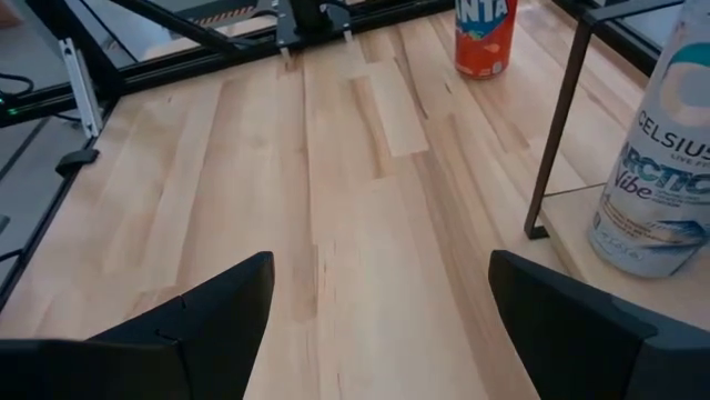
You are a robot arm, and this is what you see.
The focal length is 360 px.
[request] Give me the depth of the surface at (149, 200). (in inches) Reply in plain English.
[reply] In this image, the depth of the surface at (149, 200) is roughly 16.9 in.
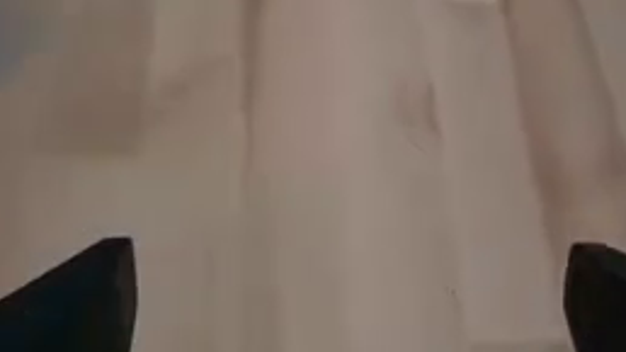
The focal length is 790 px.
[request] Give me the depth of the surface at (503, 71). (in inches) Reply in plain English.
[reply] In this image, the depth of the surface at (503, 71) is roughly 15.8 in.
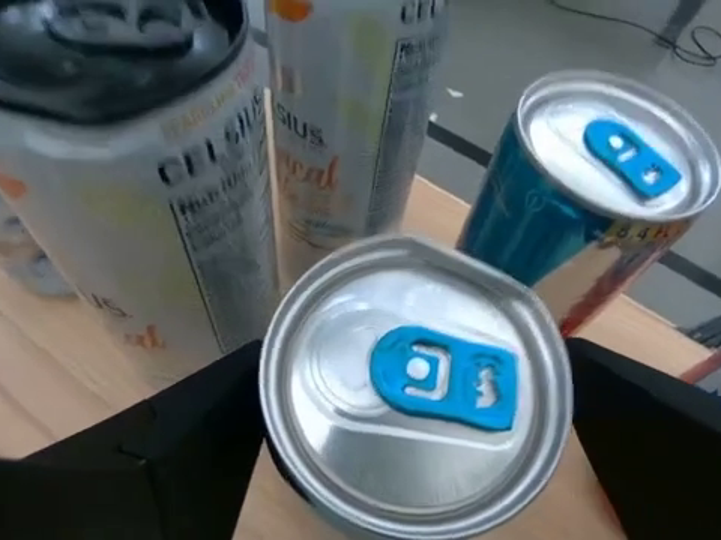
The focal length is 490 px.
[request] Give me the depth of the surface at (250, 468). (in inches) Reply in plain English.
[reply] In this image, the depth of the surface at (250, 468) is roughly 3.6 in.
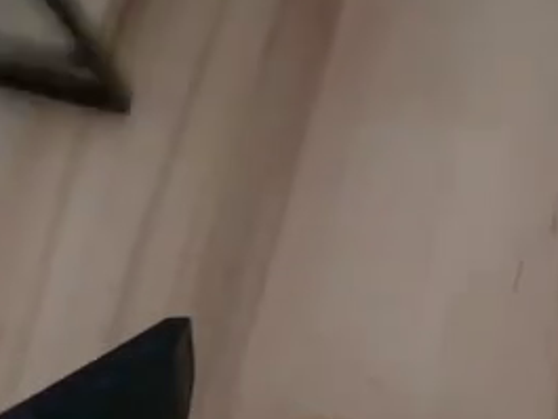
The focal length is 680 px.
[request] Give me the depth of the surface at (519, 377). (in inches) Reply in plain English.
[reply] In this image, the depth of the surface at (519, 377) is roughly 9.5 in.
